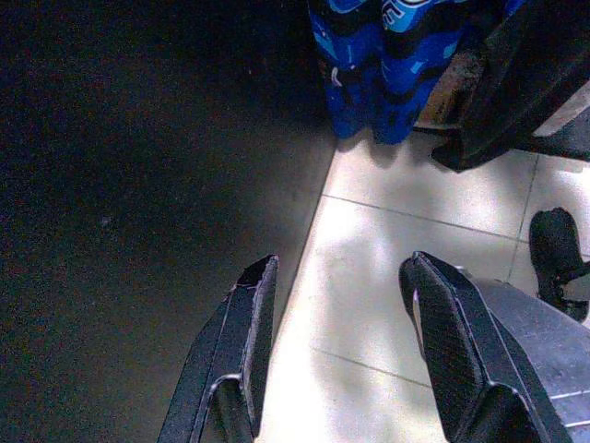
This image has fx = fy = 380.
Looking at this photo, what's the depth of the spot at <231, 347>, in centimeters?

7.4 cm

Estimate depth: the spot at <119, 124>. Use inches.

8.3 in

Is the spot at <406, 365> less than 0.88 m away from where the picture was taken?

yes

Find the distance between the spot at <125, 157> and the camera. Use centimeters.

22.2 cm

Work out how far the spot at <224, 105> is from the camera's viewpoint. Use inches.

12.1 in

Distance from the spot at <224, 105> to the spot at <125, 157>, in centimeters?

11.1 cm

